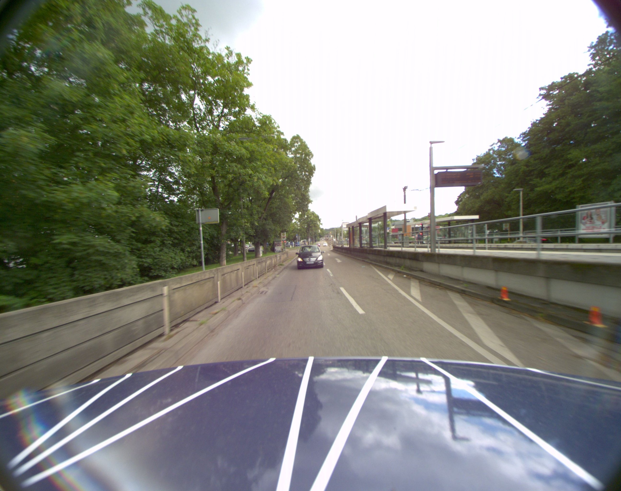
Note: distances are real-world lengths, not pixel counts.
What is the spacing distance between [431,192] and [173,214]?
1140 centimetres

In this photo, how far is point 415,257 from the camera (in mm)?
9394

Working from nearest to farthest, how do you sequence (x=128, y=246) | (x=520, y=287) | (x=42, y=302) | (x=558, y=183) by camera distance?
(x=520, y=287) < (x=42, y=302) < (x=128, y=246) < (x=558, y=183)

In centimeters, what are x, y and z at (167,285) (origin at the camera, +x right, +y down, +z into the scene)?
(-552, 143, 834)

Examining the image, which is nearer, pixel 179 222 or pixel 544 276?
pixel 544 276

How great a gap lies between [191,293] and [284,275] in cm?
833

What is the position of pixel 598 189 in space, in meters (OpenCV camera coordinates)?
(23.25, -4.73, 17.68)

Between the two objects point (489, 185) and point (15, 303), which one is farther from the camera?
point (489, 185)

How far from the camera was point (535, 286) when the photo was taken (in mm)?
4475

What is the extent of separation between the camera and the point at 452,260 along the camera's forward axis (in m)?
6.95

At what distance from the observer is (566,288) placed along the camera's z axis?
3868mm

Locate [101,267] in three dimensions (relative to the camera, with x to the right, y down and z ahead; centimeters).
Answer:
(-552, 51, 573)

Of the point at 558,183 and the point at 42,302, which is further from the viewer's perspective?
the point at 558,183

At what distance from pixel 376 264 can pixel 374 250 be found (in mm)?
3179

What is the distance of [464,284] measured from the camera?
6.61 metres

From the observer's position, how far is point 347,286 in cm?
853

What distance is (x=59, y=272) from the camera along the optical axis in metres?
5.34

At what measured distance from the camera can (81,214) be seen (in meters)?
4.77

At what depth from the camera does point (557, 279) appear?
399 cm

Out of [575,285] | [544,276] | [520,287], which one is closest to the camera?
[575,285]

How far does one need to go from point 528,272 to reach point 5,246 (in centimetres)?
1127

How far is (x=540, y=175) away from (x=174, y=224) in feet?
110

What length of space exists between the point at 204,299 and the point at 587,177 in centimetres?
2923
